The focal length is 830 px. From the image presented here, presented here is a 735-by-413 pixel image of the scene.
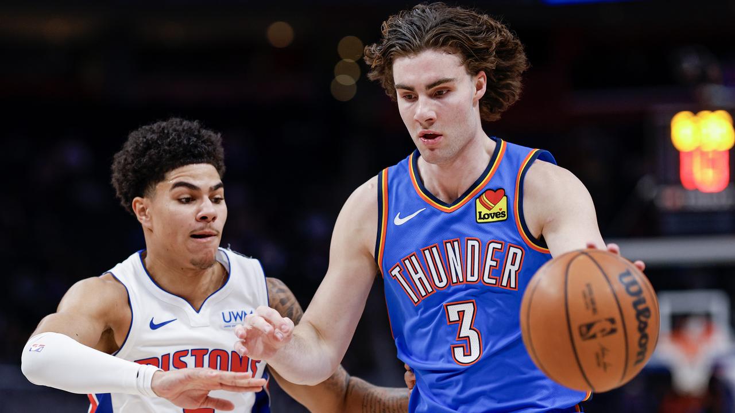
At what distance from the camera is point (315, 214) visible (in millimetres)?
13898

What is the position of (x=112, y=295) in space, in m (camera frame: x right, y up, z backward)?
(-1.06, -0.37, -3.46)

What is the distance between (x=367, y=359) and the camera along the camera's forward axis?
34.8 feet

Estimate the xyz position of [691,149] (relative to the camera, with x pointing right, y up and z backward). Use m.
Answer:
(3.62, 0.64, -9.31)

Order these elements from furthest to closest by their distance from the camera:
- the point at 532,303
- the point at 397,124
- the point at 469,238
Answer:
the point at 397,124 > the point at 469,238 > the point at 532,303

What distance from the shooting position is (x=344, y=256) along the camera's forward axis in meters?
3.38

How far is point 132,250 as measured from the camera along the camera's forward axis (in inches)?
512

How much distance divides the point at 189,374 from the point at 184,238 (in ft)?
2.72

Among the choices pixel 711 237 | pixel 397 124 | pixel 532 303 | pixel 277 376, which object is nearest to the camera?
pixel 532 303

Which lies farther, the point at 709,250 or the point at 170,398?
the point at 709,250

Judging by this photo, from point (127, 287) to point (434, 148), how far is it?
4.78ft

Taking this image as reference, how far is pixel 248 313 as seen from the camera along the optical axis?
3.63m

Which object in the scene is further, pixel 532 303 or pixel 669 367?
pixel 669 367

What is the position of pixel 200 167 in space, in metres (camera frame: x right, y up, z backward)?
(-0.72, 0.17, -3.58)

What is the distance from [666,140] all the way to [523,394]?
7.05 meters

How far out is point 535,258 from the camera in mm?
3031

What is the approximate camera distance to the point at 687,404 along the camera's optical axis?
38.2 feet

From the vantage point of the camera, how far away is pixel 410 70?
10.1ft

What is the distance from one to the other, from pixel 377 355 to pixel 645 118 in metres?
7.00

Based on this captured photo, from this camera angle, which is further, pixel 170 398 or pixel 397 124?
pixel 397 124

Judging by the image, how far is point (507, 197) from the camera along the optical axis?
308 cm

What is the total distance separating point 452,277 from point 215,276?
117 centimetres

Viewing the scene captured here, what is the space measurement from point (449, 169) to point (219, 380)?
1.17 meters
